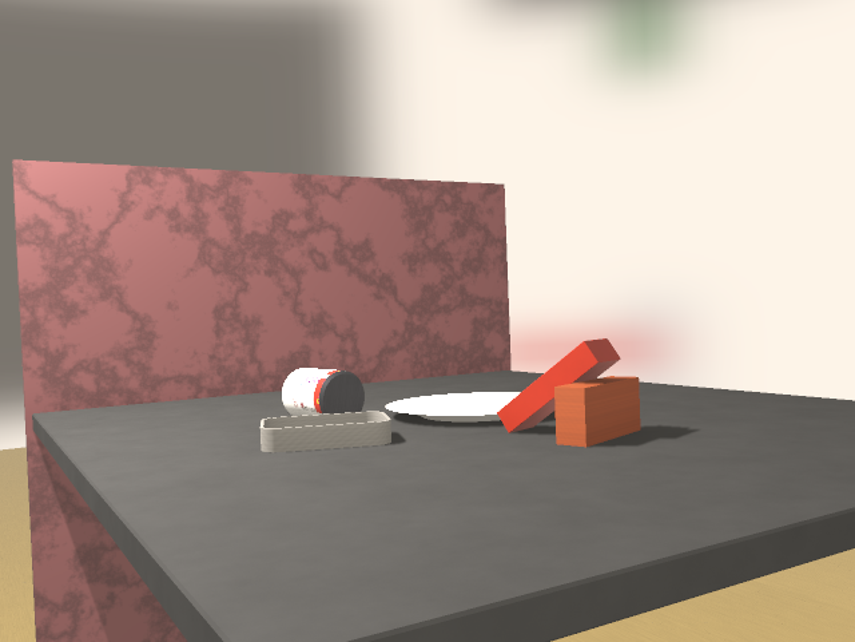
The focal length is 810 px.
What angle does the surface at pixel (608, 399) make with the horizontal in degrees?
Approximately 90 deg
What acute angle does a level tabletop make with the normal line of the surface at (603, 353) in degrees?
Approximately 34 deg
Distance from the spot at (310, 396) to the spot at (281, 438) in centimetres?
Approximately 19.0cm
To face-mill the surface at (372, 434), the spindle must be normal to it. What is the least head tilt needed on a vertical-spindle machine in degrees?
Approximately 90 deg
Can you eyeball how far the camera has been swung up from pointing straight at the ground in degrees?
Approximately 89 deg
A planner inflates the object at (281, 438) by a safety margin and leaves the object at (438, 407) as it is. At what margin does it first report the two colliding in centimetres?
Approximately 6.2cm
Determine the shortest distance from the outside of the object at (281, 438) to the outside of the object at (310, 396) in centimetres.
Approximately 6.3cm
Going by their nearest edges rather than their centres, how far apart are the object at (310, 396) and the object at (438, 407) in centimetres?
Approximately 3.4cm
